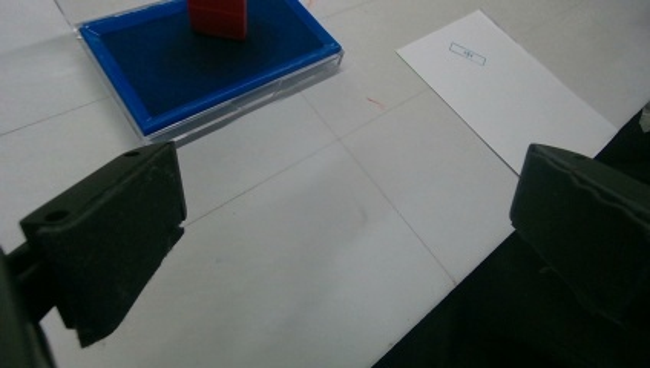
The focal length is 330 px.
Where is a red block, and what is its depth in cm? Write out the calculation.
Location: (218, 26)
Opposite edges: (190, 19), (246, 19)
Size in pixels = 246 - 190 = 56 px
Physical size ~ 3.3 cm
Depth = focal length * physical size / size in pixels = 330 * 3.3 / 56 = 19.4 cm
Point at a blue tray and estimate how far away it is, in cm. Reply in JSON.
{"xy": [177, 71], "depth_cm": 18.9}
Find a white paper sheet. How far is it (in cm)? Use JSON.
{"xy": [515, 103], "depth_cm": 24.9}
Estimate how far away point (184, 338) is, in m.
0.15
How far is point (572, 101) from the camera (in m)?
0.26
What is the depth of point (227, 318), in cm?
15.3
